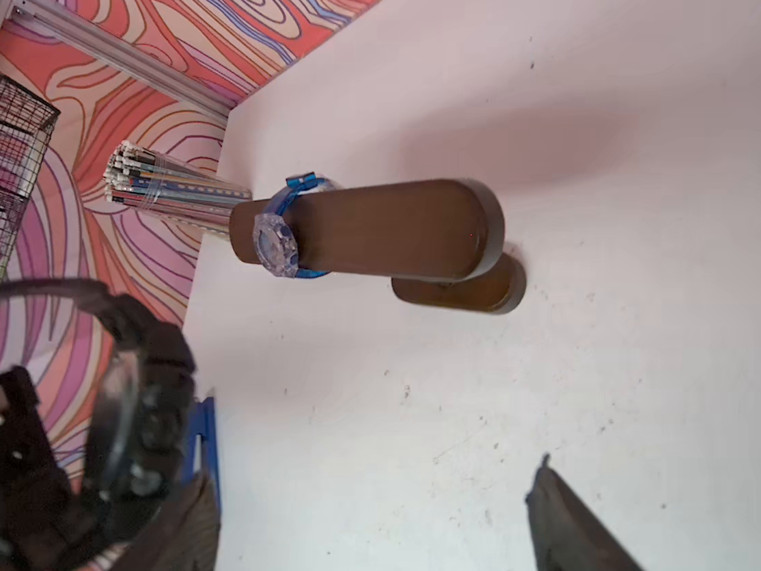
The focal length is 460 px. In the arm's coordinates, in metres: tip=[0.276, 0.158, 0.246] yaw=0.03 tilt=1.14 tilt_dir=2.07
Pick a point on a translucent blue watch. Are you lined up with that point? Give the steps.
Translucent blue watch: pixel (274, 241)
Where the gripper would land if lowered vertically: (686, 495)
Gap right in the image ~ -0.160 m
Gap up in the image ~ 0.133 m
Image right, in the arm's axes = (cos(yaw), sin(yaw)) = (cos(0.03), sin(0.03)) = (1.000, 0.030)
Image up, in the arm's axes = (-sin(yaw), cos(yaw)) = (-0.030, 1.000)
Move = gap right * image right + gap up * image up = -0.160 * (1.000, 0.030) + 0.133 * (-0.030, 1.000) = (-0.164, 0.128) m
Target = tip + move = (0.276, 0.158) + (-0.164, 0.128) = (0.112, 0.286) m
Distance to move = sqrt((-0.164)**2 + 0.128**2) = 0.208 m
Lined up (within 0.02 m)? 0.208 >= 0.02, so no
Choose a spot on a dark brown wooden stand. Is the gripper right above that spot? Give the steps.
Dark brown wooden stand: pixel (383, 228)
Where the gripper would land if lowered vertically: (686, 495)
Gap right in the image ~ -0.076 m
Gap up in the image ~ 0.117 m
Image right, in the arm's axes = (cos(yaw), sin(yaw)) = (cos(0.03), sin(0.03)) = (1.000, 0.030)
Image up, in the arm's axes = (-sin(yaw), cos(yaw)) = (-0.030, 1.000)
Move = gap right * image right + gap up * image up = -0.076 * (1.000, 0.030) + 0.117 * (-0.030, 1.000) = (-0.080, 0.115) m
Target = tip + move = (0.276, 0.158) + (-0.080, 0.115) = (0.196, 0.273) m
Distance to move = sqrt((-0.080)**2 + 0.115**2) = 0.140 m
Lined up (within 0.02 m)? 0.140 >= 0.02, so no
